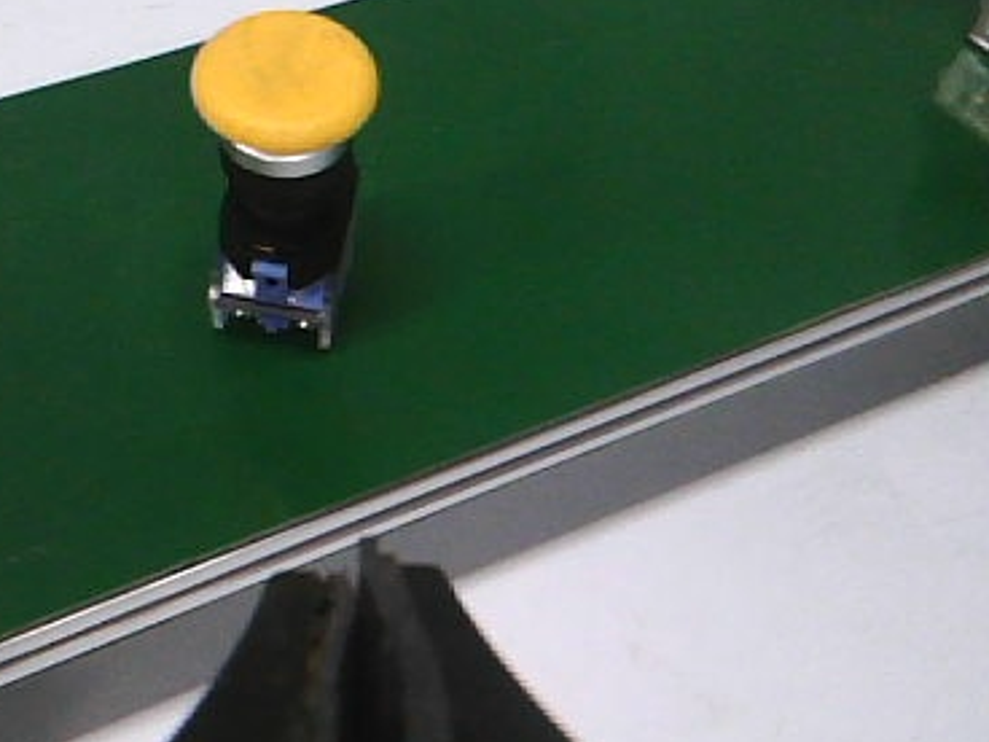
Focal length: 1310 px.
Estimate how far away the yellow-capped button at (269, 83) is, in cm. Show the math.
Actual size ≈ 3.6 cm
Opposite edges: (192, 83), (377, 83)
Size in the image = 377 - 192 = 185 px
Depth = focal length * actual size / size in the image = 1310 * 3.6 / 185 = 25.5 cm
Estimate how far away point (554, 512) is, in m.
0.351
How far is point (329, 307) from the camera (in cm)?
30.1
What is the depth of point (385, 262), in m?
0.332
